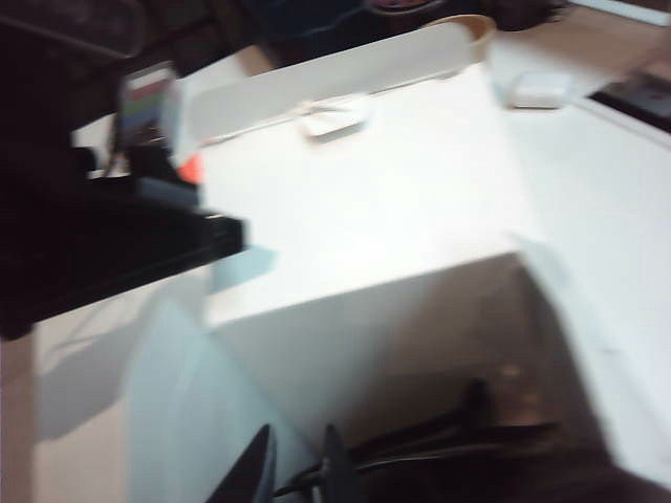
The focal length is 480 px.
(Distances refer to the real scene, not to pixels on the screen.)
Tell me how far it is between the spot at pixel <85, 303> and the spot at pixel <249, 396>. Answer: 7.3 centimetres.
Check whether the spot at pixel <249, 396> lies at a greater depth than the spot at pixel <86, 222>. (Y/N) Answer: Y.
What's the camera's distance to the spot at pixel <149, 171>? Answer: 20.8 centimetres.
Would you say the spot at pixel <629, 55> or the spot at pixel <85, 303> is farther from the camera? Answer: The spot at pixel <629, 55>.
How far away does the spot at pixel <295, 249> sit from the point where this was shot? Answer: 18.4 centimetres.
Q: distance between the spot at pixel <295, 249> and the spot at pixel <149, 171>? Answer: 7.8 centimetres.
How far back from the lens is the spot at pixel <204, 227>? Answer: 16.1 centimetres.
